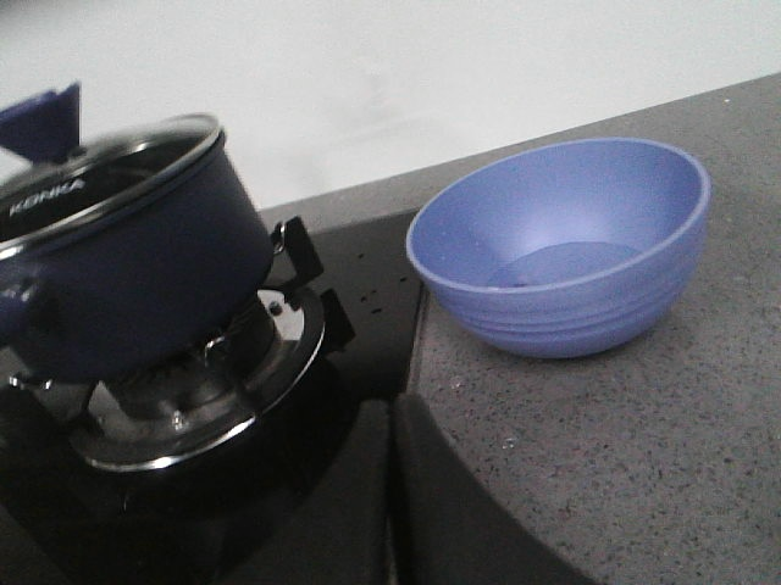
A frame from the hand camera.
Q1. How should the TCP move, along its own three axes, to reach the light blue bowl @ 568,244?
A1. right by 11.1 cm, then down by 4.0 cm, then forward by 25.9 cm

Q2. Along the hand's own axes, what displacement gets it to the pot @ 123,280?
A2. left by 12.6 cm, then down by 2.9 cm, then forward by 16.7 cm

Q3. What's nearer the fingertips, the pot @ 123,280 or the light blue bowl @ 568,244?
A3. the pot

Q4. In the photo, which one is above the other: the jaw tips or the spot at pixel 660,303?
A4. the spot at pixel 660,303

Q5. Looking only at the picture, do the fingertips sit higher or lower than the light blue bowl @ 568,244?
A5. lower

